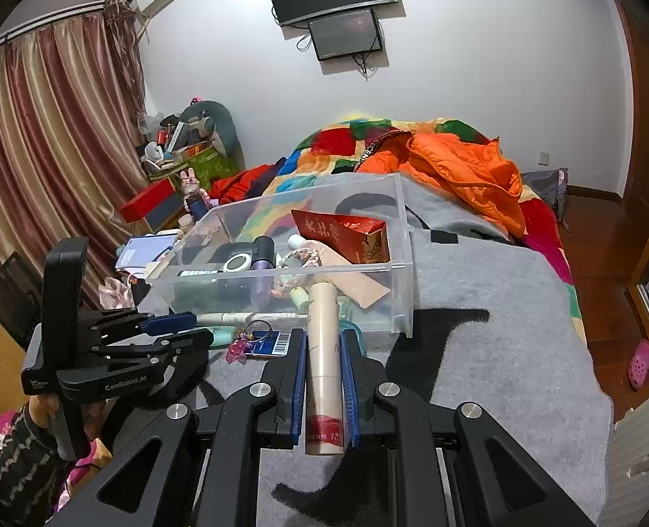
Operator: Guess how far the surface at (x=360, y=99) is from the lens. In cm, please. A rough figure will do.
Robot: ~148cm
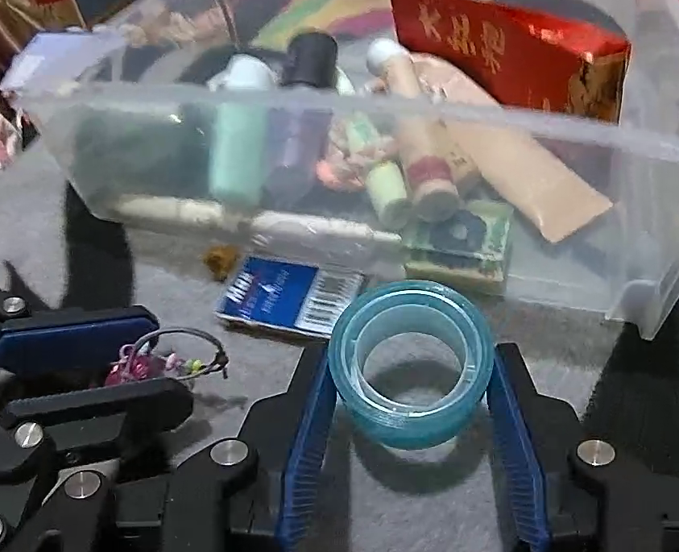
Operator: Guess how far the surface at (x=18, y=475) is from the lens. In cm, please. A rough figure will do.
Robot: ~9cm
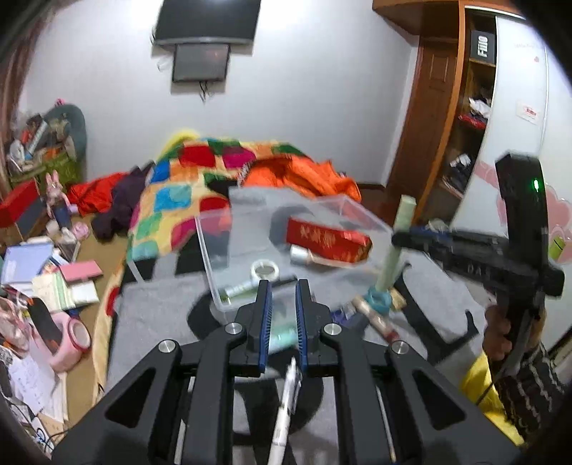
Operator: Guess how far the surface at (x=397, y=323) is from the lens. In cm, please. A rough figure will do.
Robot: ~25cm
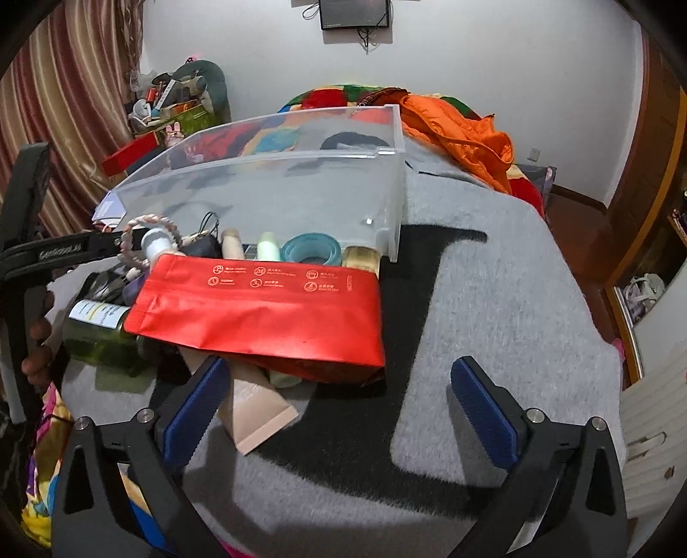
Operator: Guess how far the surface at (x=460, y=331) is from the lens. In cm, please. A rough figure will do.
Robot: ~14cm
